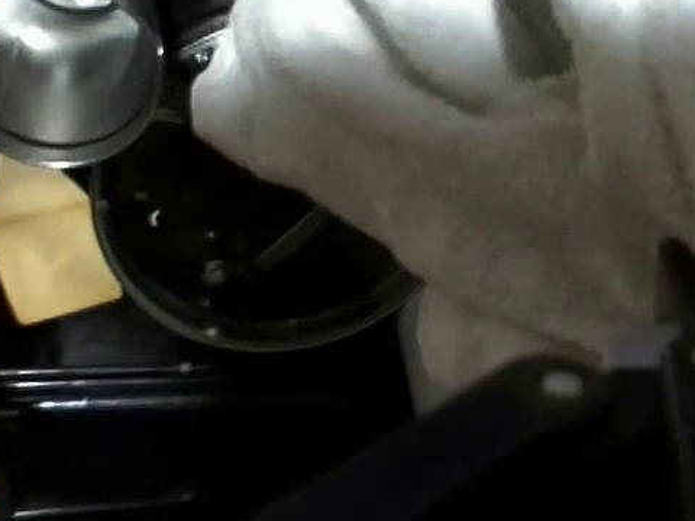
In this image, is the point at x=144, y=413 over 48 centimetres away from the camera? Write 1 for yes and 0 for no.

1

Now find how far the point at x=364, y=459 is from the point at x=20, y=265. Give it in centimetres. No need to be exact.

approx. 58 centimetres

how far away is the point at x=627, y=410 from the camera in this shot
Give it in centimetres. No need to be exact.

approx. 12 centimetres

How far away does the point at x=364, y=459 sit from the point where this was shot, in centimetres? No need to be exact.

approx. 11 centimetres

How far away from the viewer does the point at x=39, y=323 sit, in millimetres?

approx. 706 millimetres

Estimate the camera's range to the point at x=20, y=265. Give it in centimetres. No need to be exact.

approx. 66 centimetres

